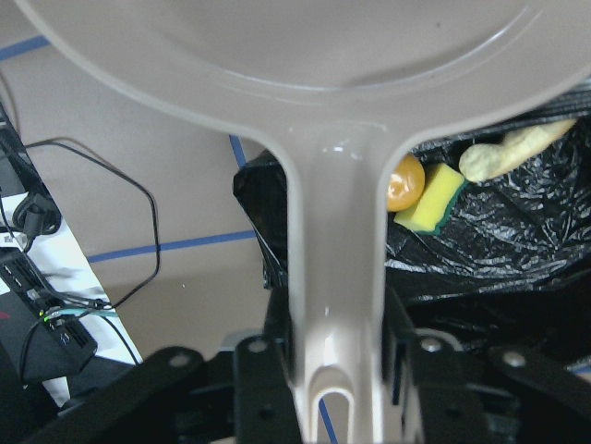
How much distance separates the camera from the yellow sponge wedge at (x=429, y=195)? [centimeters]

around 39.3 centimeters

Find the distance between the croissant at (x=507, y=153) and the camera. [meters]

around 0.356 meters

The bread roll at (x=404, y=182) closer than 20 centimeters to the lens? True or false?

false

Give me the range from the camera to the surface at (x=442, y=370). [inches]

around 3.8 inches

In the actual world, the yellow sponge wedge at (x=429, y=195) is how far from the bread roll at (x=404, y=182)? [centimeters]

around 2.9 centimeters

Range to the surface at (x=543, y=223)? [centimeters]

around 41.2 centimeters

